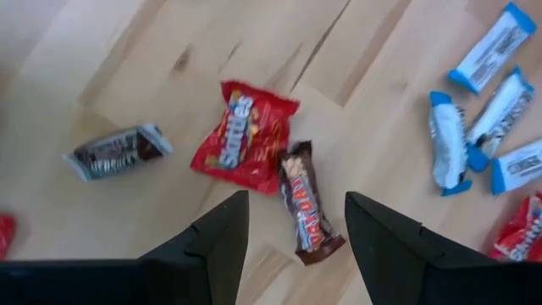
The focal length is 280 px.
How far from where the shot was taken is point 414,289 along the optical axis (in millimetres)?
63

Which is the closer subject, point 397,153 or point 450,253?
point 450,253

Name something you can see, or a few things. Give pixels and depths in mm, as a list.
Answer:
- red packet [240, 135]: 201 mm
- dark brown bar [306, 203]: 200 mm

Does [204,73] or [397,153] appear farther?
[397,153]

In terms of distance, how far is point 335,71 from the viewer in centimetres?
22.6

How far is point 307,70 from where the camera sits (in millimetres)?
223

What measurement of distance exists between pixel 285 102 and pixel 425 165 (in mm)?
135

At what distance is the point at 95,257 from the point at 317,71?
0.744ft

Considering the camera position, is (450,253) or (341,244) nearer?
(450,253)

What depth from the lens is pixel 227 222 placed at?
7.6cm

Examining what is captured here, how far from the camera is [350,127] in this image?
22.9cm

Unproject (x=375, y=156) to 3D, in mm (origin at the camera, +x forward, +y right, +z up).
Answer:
(232, 87, -1)

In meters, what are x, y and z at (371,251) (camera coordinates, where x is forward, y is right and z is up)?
(0.084, 0.030, -0.029)

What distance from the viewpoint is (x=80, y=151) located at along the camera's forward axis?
0.626 feet

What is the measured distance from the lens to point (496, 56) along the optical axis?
0.233 m

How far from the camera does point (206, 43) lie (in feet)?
0.698

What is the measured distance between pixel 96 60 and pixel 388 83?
0.231 meters

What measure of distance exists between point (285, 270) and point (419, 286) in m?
0.178
